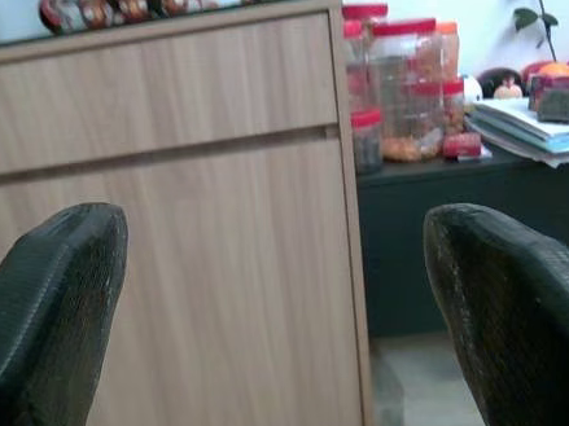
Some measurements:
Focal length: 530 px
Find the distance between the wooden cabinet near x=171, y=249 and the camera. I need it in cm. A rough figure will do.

approximately 76cm

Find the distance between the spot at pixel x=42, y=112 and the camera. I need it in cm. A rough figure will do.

approximately 67cm

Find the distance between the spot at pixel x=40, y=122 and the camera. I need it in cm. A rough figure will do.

approximately 67cm

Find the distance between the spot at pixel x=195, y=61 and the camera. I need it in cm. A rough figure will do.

approximately 66cm

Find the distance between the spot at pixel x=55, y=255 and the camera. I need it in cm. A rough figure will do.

approximately 7cm

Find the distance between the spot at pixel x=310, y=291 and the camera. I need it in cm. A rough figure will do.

approximately 82cm

